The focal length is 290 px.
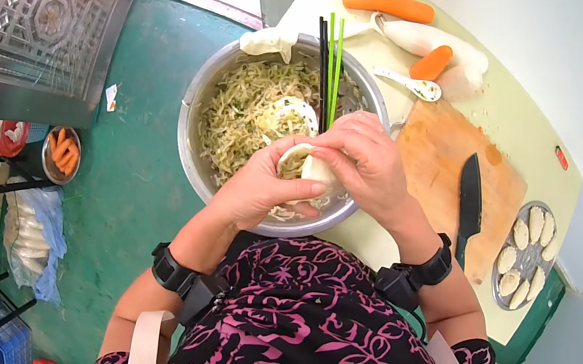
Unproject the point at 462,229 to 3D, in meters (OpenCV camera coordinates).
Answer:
(0.365, 0.091, 0.520)

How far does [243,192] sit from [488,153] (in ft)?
1.831

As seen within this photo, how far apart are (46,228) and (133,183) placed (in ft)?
1.946

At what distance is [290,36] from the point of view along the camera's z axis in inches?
16.23

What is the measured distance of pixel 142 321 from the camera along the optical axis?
21.6 centimetres

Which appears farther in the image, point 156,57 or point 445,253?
point 156,57

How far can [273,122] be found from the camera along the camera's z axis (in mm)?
454

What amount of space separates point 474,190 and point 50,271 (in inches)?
76.73

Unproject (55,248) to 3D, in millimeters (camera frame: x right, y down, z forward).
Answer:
(-1291, 342, 1133)

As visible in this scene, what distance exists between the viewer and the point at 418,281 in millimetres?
295

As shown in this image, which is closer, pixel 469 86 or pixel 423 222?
pixel 423 222

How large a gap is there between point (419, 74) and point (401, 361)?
1.656 feet

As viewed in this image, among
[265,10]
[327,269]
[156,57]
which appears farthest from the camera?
[156,57]

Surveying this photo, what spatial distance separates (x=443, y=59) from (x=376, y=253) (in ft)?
1.258

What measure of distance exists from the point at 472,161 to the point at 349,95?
30.7cm

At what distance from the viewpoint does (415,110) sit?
50.9 centimetres

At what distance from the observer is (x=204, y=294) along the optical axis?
253 millimetres

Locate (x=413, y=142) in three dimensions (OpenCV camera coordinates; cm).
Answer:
(23.7, -7.9, 51.5)

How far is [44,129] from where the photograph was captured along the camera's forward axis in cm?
109.6

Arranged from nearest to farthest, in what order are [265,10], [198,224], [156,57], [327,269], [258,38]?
[198,224]
[327,269]
[258,38]
[265,10]
[156,57]

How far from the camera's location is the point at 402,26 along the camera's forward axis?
0.448 metres

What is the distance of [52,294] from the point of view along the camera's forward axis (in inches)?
45.84

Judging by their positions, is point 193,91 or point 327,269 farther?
point 193,91
